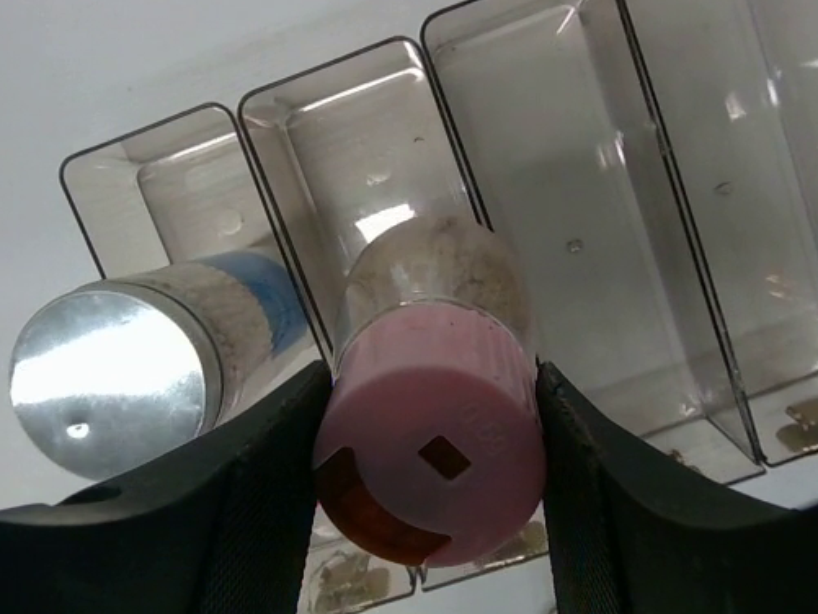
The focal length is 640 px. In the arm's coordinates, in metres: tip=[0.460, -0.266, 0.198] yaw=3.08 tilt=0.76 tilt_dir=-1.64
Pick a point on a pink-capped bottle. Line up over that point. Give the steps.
Pink-capped bottle: at (430, 448)
Spot straight below the gripper: (431, 370)
Offset right in the picture ≈ 0.000 m
Offset up in the picture ≈ -0.008 m
Picture right, in the arm's axes = (cos(yaw), sin(yaw)) = (cos(3.08), sin(3.08)) = (-0.998, 0.062)
Picture up, in the arm's axes = (-sin(yaw), cos(yaw)) = (-0.062, -0.998)
Move = offset right × picture right + offset up × picture up = 0.000 × (-0.998, 0.062) + (-0.008) × (-0.062, -0.998) = (0.000, 0.008) m
Target = tip + move = (0.460, -0.266) + (0.000, 0.008) = (0.460, -0.258) m
Length of the move = √(0.000² + 0.008²) = 0.008 m
Already lined up (within 0.02 m)? 0.008 < 0.02, so yes
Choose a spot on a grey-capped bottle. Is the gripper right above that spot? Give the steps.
Grey-capped bottle: at (110, 378)
Spot straight below the gripper: (431, 370)
Offset right in the picture ≈ -0.091 m
Offset up in the picture ≈ -0.010 m
Picture right, in the arm's axes = (cos(yaw), sin(yaw)) = (cos(3.08), sin(3.08)) = (-0.998, 0.062)
Picture up, in the arm's axes = (-sin(yaw), cos(yaw)) = (-0.062, -0.998)
Move = offset right × picture right + offset up × picture up = -0.091 × (-0.998, 0.062) + (-0.010) × (-0.062, -0.998) = (0.091, 0.004) m
Target = tip + move = (0.460, -0.266) + (0.091, 0.004) = (0.551, -0.262) m
Length of the move = √(0.091² + 0.004²) = 0.091 m
Lined up (within 0.02 m)? 0.091 ≥ 0.02, so no
